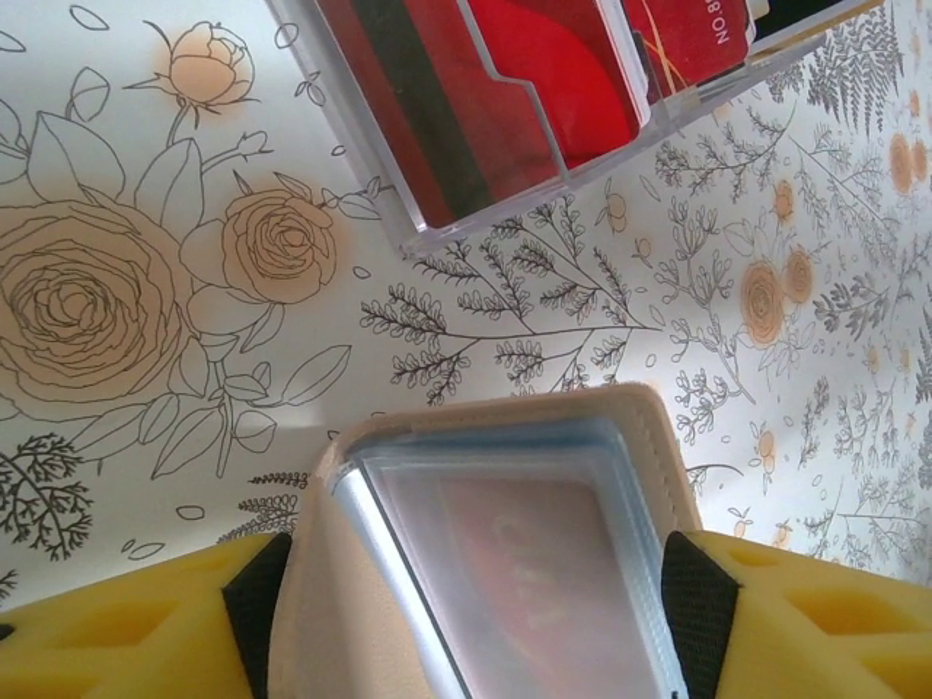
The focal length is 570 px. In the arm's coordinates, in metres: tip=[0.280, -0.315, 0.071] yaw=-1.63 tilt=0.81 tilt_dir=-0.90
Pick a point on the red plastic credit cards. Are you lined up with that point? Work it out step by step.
Red plastic credit cards: at (510, 73)
Going straight down, the gripper lands at: (349, 508)
Error right in the image ≈ 0.020 m
Error up in the image ≈ 0.093 m
Image right, in the arm's axes = (cos(yaw), sin(yaw)) = (cos(-1.63), sin(-1.63)) = (-0.059, -0.998)
Image up, in the arm's axes = (-sin(yaw), cos(yaw)) = (0.998, -0.059)
Move = error right × image right + error up × image up = 0.020 × (-0.059, -0.998) + 0.093 × (0.998, -0.059) = (0.092, -0.025) m
Goal = tip + move = (0.280, -0.315) + (0.092, -0.025) = (0.372, -0.340) m
Distance to move = √(0.092² + (-0.025)²) = 0.095 m
Lined up (within 0.02 m)? 0.095 ≥ 0.02, so no
